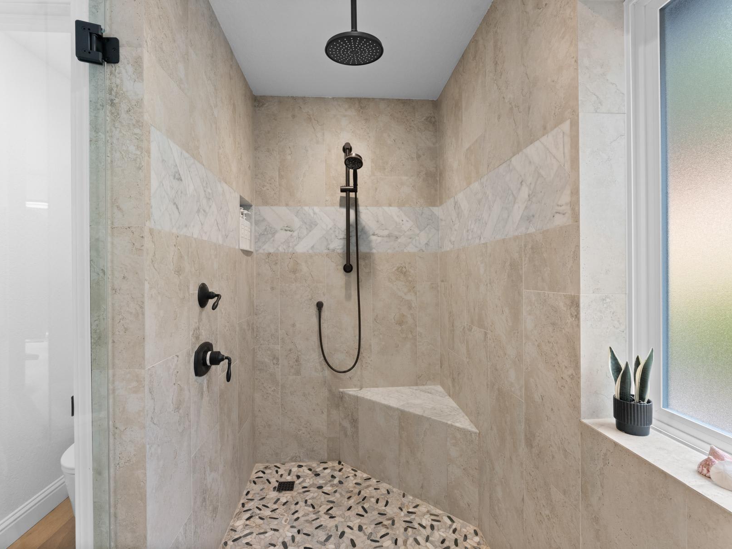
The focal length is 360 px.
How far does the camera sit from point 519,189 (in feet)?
4.88

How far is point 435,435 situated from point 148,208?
1.82 metres

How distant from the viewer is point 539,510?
52.8 inches

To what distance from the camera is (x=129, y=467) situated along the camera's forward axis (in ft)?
3.42

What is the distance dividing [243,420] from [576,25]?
7.84 ft

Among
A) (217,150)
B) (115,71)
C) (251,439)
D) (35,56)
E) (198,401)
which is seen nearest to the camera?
(35,56)

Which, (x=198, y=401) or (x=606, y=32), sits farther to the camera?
(x=198, y=401)

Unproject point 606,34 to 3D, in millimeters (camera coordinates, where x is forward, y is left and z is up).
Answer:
(1126, -731, 729)

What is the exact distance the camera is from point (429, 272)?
263cm

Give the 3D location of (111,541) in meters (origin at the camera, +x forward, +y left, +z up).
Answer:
(1.04, 0.74, -0.78)

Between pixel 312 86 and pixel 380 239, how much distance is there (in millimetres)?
1120

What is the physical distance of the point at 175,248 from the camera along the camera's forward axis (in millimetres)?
1260

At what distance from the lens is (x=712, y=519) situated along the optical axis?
0.75 m

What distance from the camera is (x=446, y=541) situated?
5.87 ft

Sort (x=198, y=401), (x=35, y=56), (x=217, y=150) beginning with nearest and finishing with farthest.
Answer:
(x=35, y=56)
(x=198, y=401)
(x=217, y=150)

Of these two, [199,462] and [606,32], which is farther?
[199,462]

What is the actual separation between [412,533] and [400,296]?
1.38m

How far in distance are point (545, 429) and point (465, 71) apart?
1.86m

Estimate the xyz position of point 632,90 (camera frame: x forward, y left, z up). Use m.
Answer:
(1.13, -0.81, 0.56)

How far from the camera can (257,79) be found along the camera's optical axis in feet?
7.59

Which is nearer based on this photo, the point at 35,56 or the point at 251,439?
the point at 35,56

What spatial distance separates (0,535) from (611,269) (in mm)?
1681

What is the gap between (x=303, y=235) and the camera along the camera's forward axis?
100 inches
